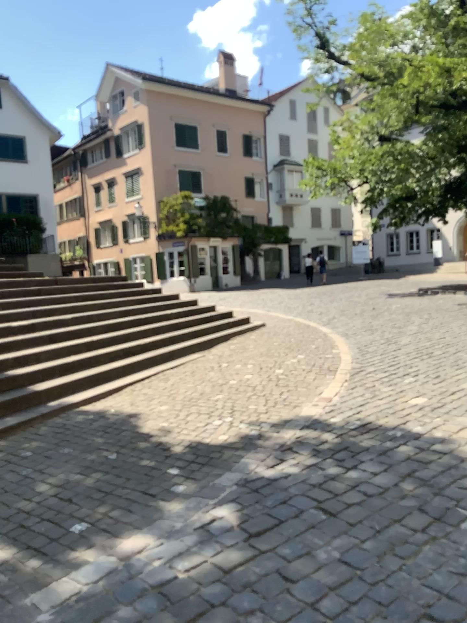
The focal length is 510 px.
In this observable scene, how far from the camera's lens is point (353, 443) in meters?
4.07

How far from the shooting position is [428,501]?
3043 millimetres

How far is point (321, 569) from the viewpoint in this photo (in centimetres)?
245

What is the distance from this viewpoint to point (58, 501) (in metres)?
3.34

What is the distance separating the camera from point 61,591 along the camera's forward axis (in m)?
2.42

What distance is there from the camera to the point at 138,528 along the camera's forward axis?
2969 millimetres

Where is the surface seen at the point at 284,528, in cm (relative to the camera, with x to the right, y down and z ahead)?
(28, 121, 285)

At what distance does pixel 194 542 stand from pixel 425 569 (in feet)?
3.83

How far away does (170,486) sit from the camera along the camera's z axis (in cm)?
350

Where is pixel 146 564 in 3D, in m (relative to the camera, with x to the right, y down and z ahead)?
(-0.45, 1.29, 2.61)

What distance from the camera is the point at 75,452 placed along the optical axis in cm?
412

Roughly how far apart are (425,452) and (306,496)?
111cm

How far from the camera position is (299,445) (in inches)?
161

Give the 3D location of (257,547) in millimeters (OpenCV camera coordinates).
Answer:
(121, 1233, 2670)
